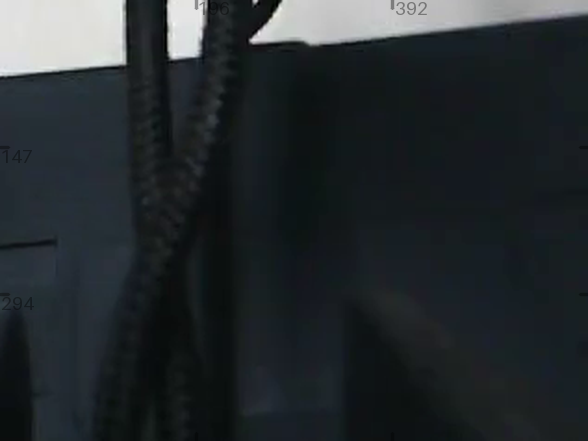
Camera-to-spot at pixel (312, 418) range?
about 18.9 cm
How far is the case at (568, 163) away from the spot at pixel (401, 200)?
about 3.9 cm
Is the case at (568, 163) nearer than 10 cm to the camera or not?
no
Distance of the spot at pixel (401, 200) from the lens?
about 21.7 cm
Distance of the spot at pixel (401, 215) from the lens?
about 21.5 cm
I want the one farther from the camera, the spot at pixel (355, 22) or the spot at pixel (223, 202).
the spot at pixel (355, 22)
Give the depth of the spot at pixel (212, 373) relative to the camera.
about 19.5 cm
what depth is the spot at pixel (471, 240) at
about 21.0 cm
